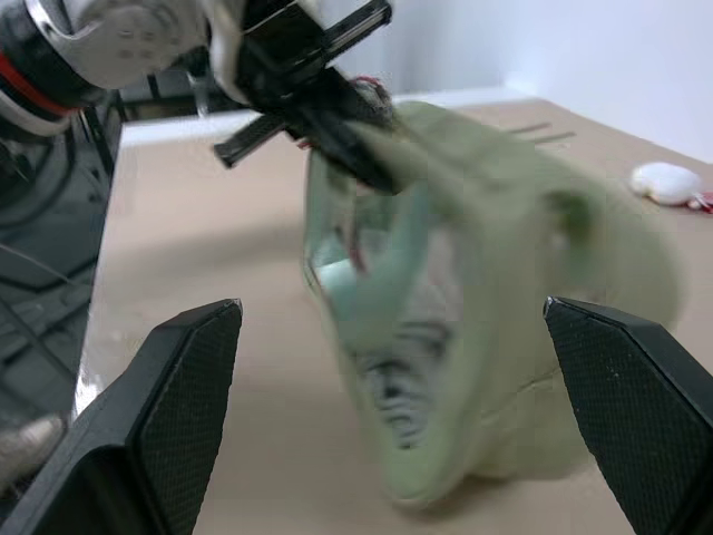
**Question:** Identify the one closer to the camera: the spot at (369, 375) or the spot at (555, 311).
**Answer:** spot at (555, 311)

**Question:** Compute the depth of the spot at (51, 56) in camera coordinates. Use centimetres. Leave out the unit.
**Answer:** 24.4

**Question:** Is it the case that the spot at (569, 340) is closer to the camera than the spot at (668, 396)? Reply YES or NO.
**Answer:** NO

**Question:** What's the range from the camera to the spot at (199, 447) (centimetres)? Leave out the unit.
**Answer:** 7.5

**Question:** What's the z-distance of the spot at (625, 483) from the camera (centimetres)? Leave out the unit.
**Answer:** 7.3

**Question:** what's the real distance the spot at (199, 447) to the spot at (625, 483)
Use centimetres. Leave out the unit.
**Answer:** 7.2

